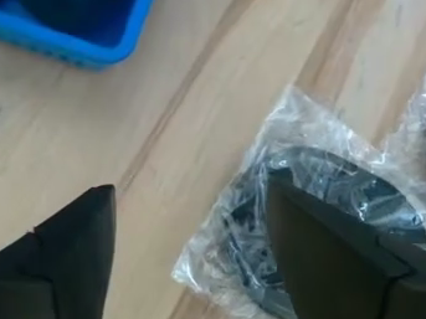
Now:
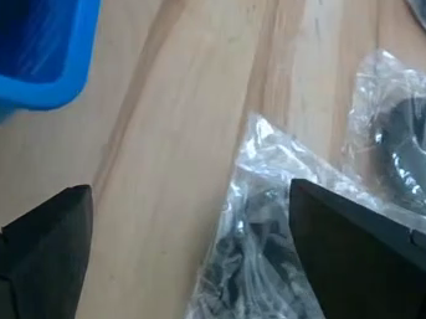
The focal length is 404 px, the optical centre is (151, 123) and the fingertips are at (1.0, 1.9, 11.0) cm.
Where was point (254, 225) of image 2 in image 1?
[268, 170]
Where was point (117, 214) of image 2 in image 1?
[172, 144]
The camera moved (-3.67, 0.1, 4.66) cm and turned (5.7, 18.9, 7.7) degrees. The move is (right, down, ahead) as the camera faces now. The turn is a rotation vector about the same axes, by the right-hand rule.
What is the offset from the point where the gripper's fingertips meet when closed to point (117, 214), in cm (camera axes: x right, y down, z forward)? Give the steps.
Match in image 1: (172, 144)
Lens distortion: small
Without the rotation = (172, 144) rotated by (-5.7, -18.9, -7.7) degrees = (41, 193)
Parallax in x = 41 - 117 = -76 px
Pixels from centre = 41 - 151 = -110 px
Depth = (focal length × move right - pixels from centre × move ahead) / parallax = (404 × (-3.67) - (-110) × 4.66) / (-76) = (-1482.68 - (-512.6)) / (-76) = -970.08 / (-76) = 12.8 cm
Right of the camera = (x - centre x) × depth / focal length = (117 - 151) × 12.8 / 404 = -1.1 cm
Down from the camera = (y - centre y) × depth / focal length = (214 - 123) × 12.8 / 404 = 2.9 cm
From the fingertips = (right, down, depth) - fingertips = (-1.1, 2.9, 12.8) - (1.0, 1.9, 11.0) = (-2.1, 1.0, 1.8) cm
Is that point where the fingertips would close? maybe
